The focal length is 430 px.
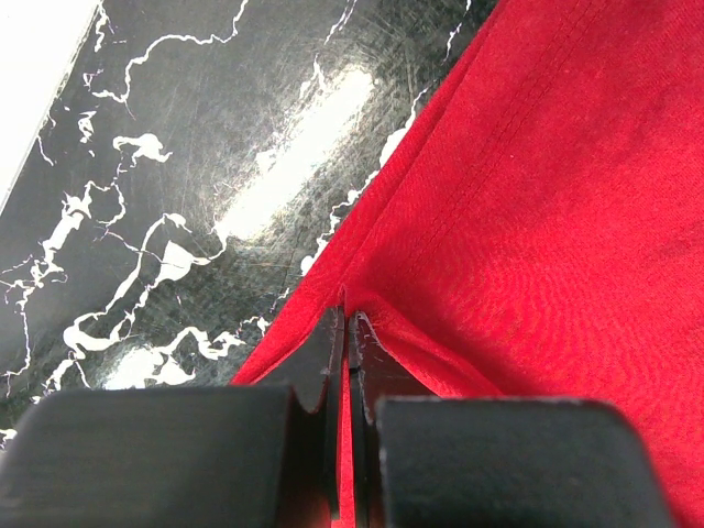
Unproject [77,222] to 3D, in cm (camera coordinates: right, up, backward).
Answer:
(-12.0, 2.0, -18.4)

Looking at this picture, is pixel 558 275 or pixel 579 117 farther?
pixel 558 275

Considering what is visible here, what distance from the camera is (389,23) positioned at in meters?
0.135

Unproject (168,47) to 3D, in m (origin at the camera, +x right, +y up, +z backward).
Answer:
(-0.065, 0.078, -0.149)

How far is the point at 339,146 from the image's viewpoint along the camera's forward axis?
15.3cm

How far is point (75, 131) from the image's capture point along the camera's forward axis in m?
0.168

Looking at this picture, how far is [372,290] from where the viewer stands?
171 mm

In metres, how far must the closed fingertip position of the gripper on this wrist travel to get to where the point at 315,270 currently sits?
0.033

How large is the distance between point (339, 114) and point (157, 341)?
13.6cm

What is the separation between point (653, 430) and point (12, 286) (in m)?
0.255

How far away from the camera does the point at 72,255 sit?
19.2 cm

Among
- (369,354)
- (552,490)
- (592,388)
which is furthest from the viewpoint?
(592,388)

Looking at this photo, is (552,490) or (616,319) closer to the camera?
(552,490)

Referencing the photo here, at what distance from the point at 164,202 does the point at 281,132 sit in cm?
5.9

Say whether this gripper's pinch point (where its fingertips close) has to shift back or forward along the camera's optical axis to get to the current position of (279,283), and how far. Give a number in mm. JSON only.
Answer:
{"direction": "forward", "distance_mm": 30}

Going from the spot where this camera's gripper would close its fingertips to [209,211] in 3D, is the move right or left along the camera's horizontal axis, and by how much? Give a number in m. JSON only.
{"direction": "left", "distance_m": 0.056}

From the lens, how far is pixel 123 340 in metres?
0.207

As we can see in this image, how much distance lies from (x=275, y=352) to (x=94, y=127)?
0.118 m

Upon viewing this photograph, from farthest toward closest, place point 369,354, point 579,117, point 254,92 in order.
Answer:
point 254,92
point 579,117
point 369,354

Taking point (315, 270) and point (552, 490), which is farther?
point (315, 270)

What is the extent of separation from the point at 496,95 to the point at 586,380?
4.59 inches

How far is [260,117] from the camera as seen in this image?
0.153 metres

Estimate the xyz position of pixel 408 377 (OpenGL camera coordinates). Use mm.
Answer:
(11, -23, -88)

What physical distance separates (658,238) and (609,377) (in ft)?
0.197

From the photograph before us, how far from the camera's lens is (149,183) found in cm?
17.1

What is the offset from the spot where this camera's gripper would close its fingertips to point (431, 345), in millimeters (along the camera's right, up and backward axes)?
(33, -11, -20)

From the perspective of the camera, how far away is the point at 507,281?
0.158 metres
